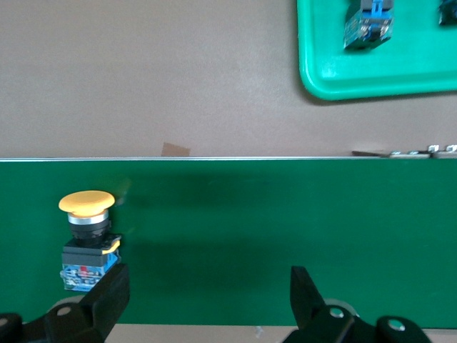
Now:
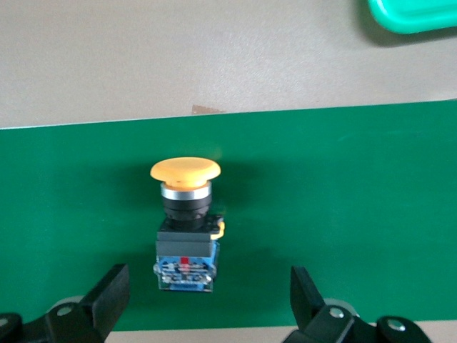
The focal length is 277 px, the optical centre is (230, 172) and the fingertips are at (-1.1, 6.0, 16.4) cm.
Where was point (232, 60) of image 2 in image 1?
[197, 109]
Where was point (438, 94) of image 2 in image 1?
[360, 144]
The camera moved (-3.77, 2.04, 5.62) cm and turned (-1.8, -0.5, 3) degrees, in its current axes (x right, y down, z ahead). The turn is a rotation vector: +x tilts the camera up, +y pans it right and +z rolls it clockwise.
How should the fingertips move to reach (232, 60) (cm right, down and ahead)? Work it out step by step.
Same point in image 1: (197, 109)
Lens distortion: small
Corrected for the turn = (197, 109) rotated by (1.8, 0.5, -3) degrees = (196, 102)
Shift in y = 102 - 60 = 42 px
Pixels from centre = 102 - 172 = -70 px
Depth = (focal length * move down - pixels from centre * move ahead) / shift = (277 * 2.04 - (-70) * 5.62) / 42 = (565.08 - (-393.4)) / 42 = 958.48 / 42 = 22.8 cm
Right of the camera = (x - centre x) * depth / focal length = (232 - 230) * 22.8 / 277 = 0.2 cm
Down from the camera = (y - centre y) * depth / focal length = (60 - 172) * 22.8 / 277 = -9.2 cm
Offset = (right, down, depth) - fingertips = (0.2, -9.2, 22.8) - (-1.1, 6.0, 16.4) = (1.3, -15.2, 6.4) cm
Between the fingers? no
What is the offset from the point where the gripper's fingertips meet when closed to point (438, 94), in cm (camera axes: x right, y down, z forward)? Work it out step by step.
Same point in image 1: (360, 144)
Lens distortion: small
Corrected for the turn = (360, 144) rotated by (1.8, 0.5, -3) degrees = (362, 128)
Shift in x = 362 - 438 = -76 px
Pixels from centre = 362 - 230 = 132 px
Depth = (focal length * move right - pixels from centre * move ahead) / shift = (277 * (-3.77) - 132 * 5.62) / (-76) = (-1044.29 - 741.84) / (-76) = -1786.13 / (-76) = 23.5 cm
Right of the camera: about 17.9 cm
Down from the camera: about -6.7 cm
Offset = (right, down, depth) - fingertips = (17.9, -6.7, 23.5) - (-1.1, 6.0, 16.4) = (19.0, -12.7, 7.1) cm
Between the fingers? no
